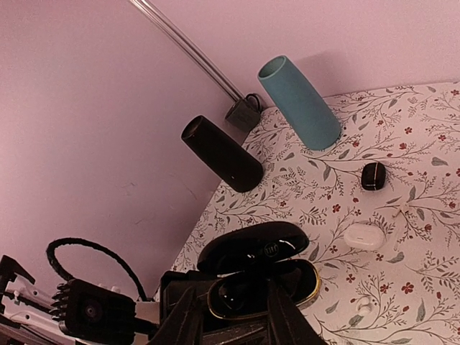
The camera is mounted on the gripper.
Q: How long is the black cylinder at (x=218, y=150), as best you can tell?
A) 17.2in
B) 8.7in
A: B
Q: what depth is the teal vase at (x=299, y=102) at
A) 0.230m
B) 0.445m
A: B
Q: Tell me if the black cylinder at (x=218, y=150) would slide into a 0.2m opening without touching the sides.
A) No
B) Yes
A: B
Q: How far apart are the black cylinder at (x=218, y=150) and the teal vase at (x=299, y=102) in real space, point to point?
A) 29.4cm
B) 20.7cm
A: B
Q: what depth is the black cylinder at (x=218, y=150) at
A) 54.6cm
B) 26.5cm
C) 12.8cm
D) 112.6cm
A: A
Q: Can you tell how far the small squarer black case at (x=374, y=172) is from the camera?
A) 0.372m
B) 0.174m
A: A
